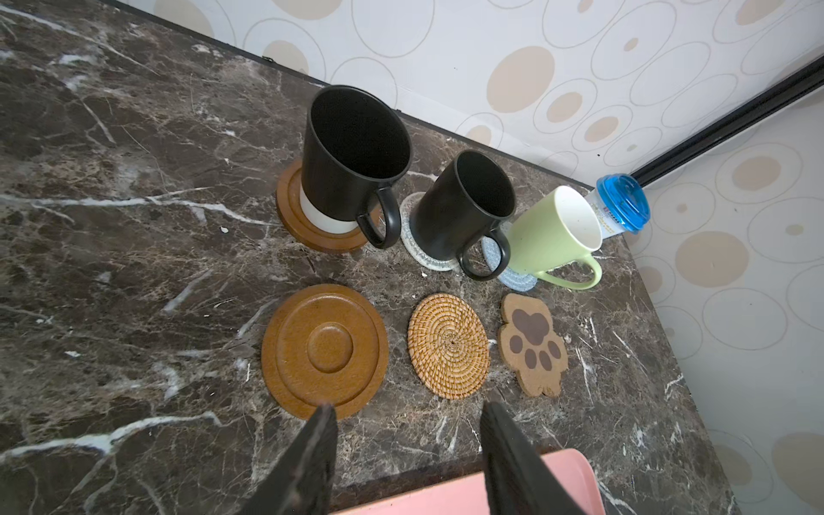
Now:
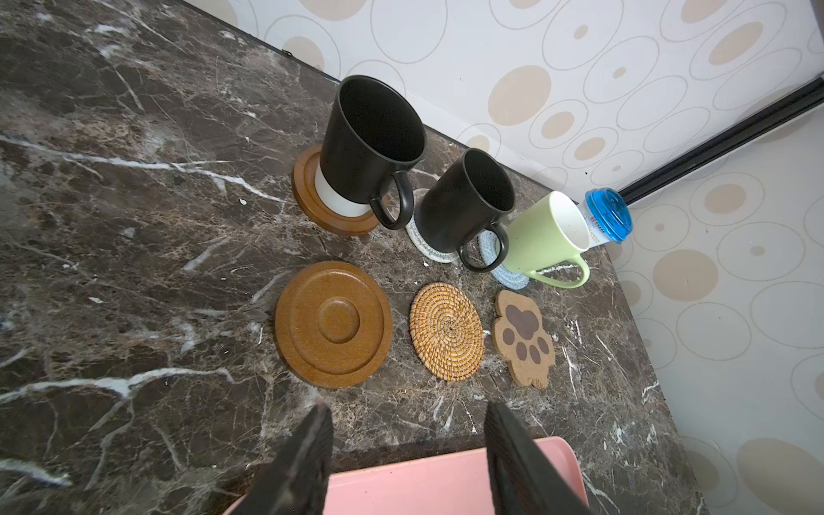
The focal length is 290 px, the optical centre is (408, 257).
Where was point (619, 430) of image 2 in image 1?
[640, 432]
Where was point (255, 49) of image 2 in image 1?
[231, 60]
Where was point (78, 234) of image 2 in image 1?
[51, 285]
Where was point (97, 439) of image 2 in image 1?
[80, 501]
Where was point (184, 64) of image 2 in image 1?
[156, 86]
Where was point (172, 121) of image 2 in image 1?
[146, 151]
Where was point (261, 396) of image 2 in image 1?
[250, 437]
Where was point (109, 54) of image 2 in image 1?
[76, 86]
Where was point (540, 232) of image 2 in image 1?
[546, 232]
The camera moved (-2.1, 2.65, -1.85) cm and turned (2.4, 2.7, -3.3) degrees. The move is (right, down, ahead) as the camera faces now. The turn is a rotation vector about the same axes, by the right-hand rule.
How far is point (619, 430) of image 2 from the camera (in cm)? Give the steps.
In image 1: (640, 432)
Lens distortion: small, but non-square pixels can throw off triangulation
Depth by eye ~ 43.9 cm
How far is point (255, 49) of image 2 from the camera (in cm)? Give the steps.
In image 1: (231, 60)
Lens distortion: small, but non-square pixels can throw off triangulation
Depth by eye ~ 35.3 cm
